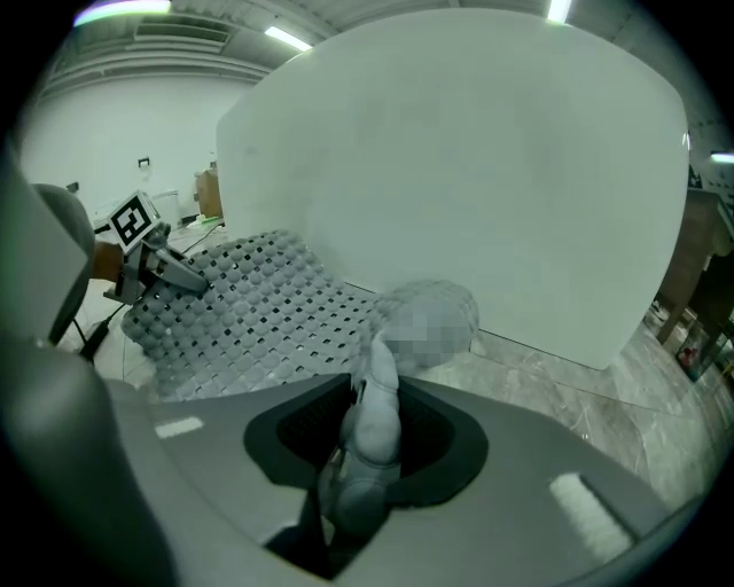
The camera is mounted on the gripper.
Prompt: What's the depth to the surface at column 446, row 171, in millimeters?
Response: 220

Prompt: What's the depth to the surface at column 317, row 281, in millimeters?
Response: 349

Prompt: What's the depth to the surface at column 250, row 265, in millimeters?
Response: 282

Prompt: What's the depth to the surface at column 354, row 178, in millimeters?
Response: 293

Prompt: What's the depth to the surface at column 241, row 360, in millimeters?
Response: 226

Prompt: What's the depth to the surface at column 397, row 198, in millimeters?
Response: 277

